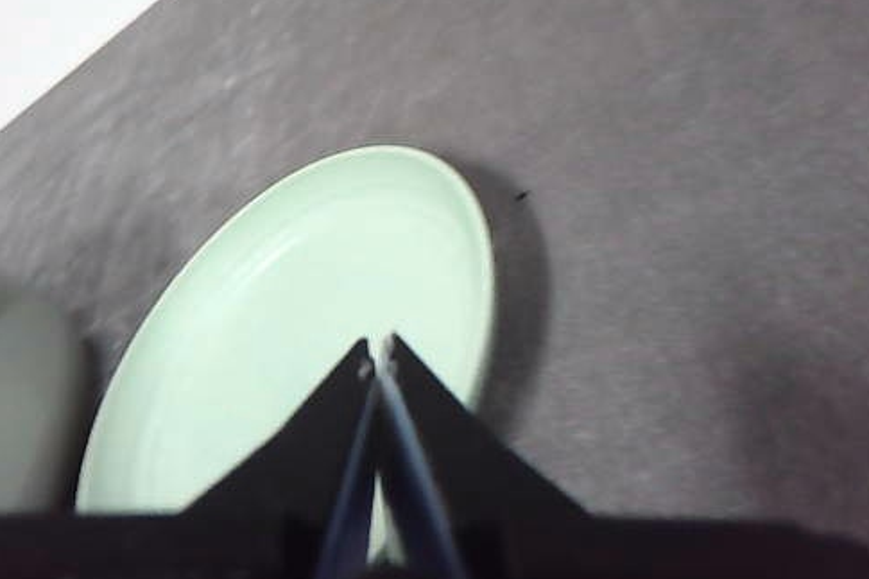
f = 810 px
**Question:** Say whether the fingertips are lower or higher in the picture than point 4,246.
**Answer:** Lower.

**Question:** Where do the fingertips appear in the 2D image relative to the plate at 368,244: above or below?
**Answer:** Below.

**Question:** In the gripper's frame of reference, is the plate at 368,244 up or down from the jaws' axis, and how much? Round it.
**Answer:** Down by 3 inches.

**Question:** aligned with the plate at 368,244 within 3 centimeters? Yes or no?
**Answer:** No.

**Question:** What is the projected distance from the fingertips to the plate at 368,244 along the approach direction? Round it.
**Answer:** Approximately 8 inches.

